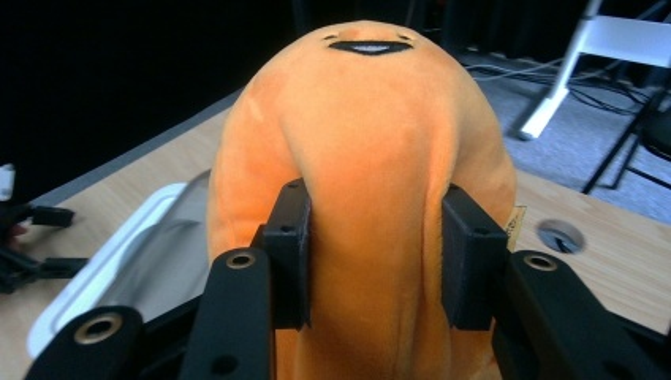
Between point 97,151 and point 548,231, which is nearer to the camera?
point 548,231

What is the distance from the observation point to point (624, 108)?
1570 mm

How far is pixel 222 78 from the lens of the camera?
141.1cm

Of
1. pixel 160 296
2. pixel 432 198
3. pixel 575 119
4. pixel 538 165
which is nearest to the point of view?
pixel 432 198

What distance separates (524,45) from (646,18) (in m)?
0.496

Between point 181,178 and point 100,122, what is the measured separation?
807mm

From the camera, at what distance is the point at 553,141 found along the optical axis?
1.438 metres

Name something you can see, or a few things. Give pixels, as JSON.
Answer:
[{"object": "plush toy", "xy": [372, 159]}]

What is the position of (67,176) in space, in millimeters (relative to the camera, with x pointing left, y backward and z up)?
(831, -1060, 40)

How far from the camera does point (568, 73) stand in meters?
1.495

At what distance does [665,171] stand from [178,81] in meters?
1.809

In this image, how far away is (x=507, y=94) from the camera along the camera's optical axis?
5.755 feet

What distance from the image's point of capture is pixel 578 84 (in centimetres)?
174.4

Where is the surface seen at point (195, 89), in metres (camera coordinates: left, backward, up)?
(0.539, -1.325, 0.386)

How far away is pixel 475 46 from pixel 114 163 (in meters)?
1.946

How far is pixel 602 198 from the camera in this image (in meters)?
1.174

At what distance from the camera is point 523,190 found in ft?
1.445

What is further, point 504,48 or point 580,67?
point 504,48
